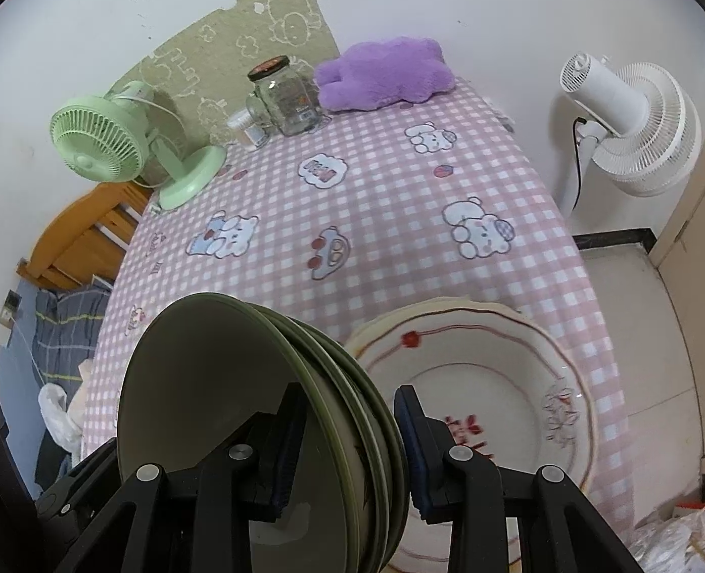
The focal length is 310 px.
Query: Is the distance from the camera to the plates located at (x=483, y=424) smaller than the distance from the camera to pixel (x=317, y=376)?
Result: No.
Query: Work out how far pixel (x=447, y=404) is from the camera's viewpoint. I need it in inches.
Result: ~7.7 in.
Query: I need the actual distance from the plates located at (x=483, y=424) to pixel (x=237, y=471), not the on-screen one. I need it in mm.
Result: ~171 mm.
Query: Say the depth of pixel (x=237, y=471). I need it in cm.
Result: ~6.4 cm.
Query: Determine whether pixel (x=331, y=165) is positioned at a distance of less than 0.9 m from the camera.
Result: Yes.
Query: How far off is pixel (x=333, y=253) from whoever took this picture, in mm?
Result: ~328 mm.
